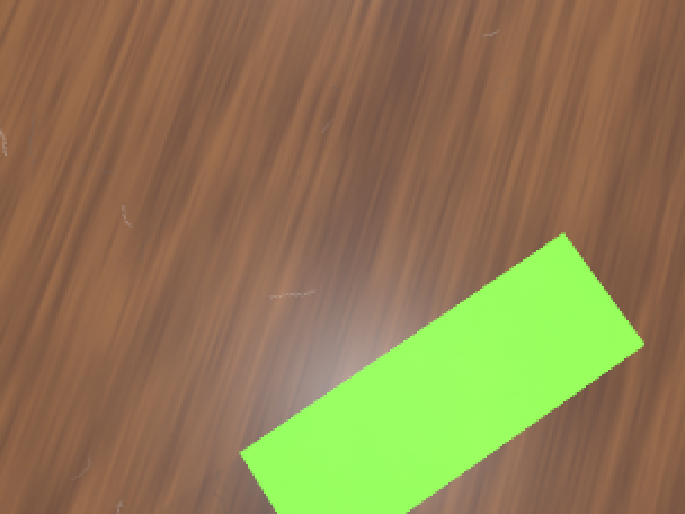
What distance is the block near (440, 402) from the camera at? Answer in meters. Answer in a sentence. From where the picture was taken, the block near (440, 402) is about 0.300 meters away.
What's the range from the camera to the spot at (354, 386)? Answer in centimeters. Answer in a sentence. The distance from the camera to the spot at (354, 386) is 30.1 centimeters.
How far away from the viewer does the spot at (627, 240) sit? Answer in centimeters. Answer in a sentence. From the lens, the spot at (627, 240) is about 33.4 centimeters away.
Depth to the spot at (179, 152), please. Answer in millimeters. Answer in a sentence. Relative to the camera, the spot at (179, 152) sits at a depth of 338 millimeters.
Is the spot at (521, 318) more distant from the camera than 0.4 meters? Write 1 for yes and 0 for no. 0
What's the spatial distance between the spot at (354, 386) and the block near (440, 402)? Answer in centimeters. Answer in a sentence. The vector from the spot at (354, 386) to the block near (440, 402) has a length of 2.6 centimeters.
